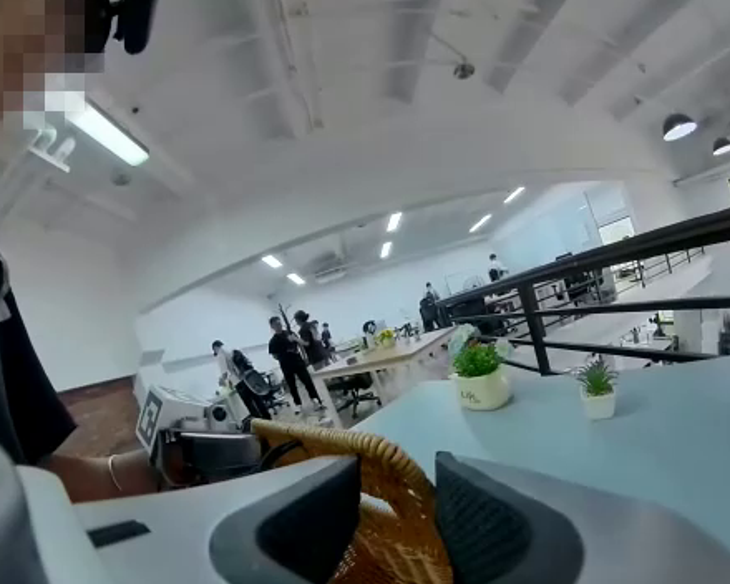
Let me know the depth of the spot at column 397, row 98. 2.864 m.
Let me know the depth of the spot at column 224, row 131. 2.474 m.
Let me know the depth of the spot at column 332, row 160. 2.802 m.
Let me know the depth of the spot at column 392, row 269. 5.597 m.
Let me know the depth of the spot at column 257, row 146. 2.837 m.
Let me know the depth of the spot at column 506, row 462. 0.272 m.
